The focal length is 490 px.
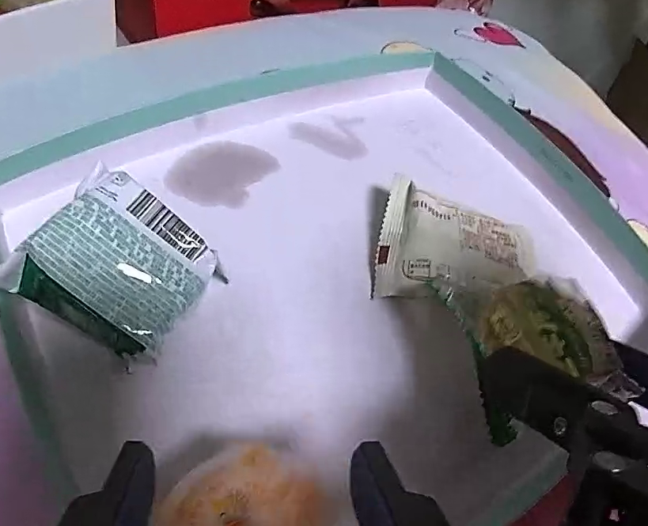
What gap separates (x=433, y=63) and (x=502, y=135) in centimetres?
7.0

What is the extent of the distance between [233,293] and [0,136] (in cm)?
17.9

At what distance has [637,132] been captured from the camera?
4.501ft

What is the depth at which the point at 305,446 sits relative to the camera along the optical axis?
0.532 feet

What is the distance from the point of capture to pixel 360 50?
1.134ft

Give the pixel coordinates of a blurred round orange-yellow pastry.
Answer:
(240, 525)

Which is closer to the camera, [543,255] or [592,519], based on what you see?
[592,519]

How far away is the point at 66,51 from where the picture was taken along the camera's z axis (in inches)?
11.57

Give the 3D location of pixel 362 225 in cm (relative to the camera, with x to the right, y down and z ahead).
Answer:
(1.9, -1.8, 23.1)

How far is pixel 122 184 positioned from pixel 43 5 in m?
0.21

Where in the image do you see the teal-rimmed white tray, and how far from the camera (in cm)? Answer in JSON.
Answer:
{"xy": [13, 339], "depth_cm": 14.4}

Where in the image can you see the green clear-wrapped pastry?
(536, 331)

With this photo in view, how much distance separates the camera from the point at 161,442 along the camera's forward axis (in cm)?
15.2

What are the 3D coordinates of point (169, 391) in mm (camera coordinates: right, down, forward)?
(-55, 46, 164)

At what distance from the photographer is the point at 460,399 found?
0.18 meters

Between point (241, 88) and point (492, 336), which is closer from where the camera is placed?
point (492, 336)

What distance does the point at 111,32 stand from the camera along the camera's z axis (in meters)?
0.31

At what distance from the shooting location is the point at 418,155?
0.28 metres

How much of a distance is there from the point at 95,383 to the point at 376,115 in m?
0.22

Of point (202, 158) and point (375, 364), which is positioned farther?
point (202, 158)
